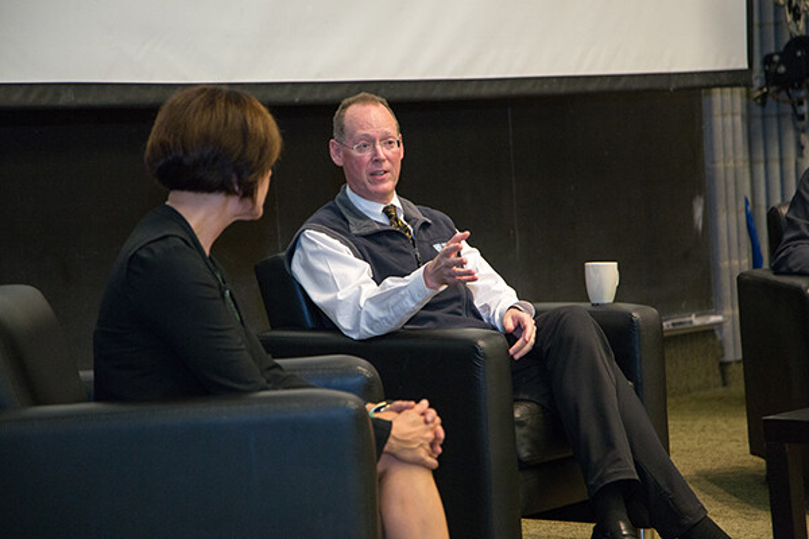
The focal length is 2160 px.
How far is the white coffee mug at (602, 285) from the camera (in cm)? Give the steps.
Edges: (602, 261), (602, 304)
Actual size ≈ 11.3 cm
Size in pixels = 304 - 261 = 43 px
Distance = focal length × actual size / size in pixels = 2160 × 11.3 / 43 = 567.6 cm
